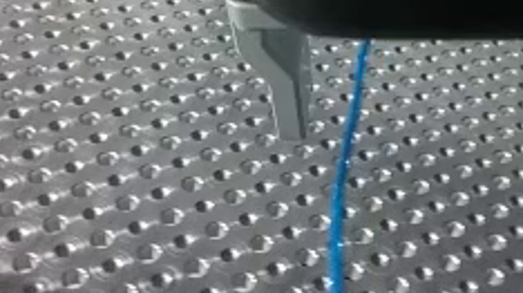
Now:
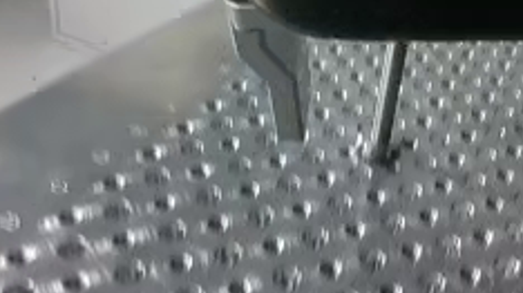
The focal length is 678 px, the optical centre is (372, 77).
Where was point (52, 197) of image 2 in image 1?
out of view
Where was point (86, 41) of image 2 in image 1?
out of view
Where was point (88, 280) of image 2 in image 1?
out of view
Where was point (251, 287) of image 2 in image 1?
out of view
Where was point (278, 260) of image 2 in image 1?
out of view
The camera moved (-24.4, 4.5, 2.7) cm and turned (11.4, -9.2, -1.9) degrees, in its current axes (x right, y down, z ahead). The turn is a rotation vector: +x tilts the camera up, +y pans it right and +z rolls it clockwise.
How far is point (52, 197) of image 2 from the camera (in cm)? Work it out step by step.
Match in image 1: out of view, so can't triangulate
Depth ≈ 21.8 cm
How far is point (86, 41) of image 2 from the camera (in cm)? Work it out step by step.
Match in image 1: out of view, so can't triangulate
Depth ≈ 169.2 cm
